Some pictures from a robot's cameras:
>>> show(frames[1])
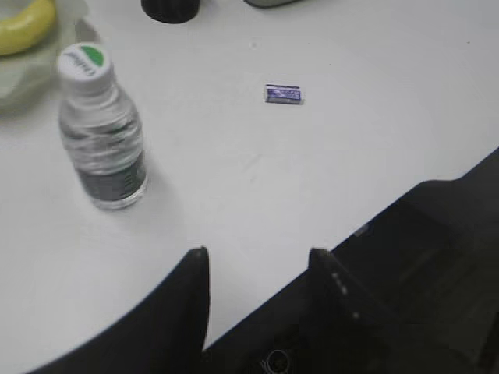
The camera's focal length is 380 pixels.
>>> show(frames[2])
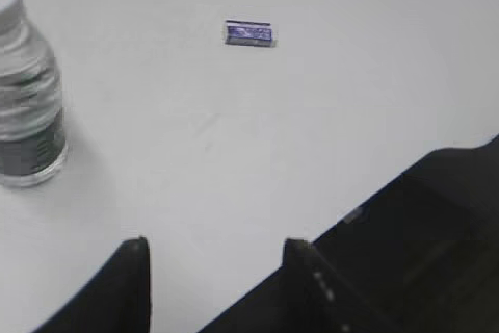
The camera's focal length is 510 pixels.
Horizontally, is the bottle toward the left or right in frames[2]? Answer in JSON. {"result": "left"}
